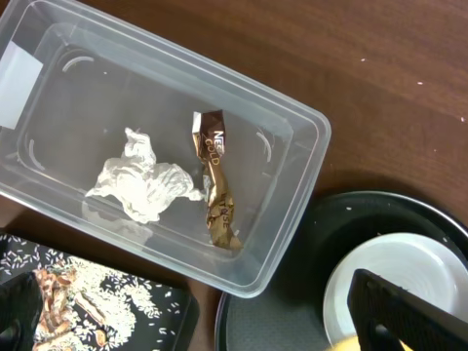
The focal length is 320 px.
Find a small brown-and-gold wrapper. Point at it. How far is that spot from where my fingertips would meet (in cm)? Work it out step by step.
Where the fingertips would meet: at (194, 288), depth ≈ 9.5 cm
Small brown-and-gold wrapper: at (209, 126), depth ≈ 34.6 cm
Ahead = object depth - fingertip depth = 34.6 - 9.5 = 25.1 cm
Right of the fingertips ≈ 1.3 cm
Down from the fingertips ≈ -8.8 cm
Distance = √(ahead² + right² + down²) = √(25.1² + 1.3² + (-8.8)²) = 26.6 cm
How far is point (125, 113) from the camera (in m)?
0.383
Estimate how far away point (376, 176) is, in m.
0.399
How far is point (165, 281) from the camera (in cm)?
39.1
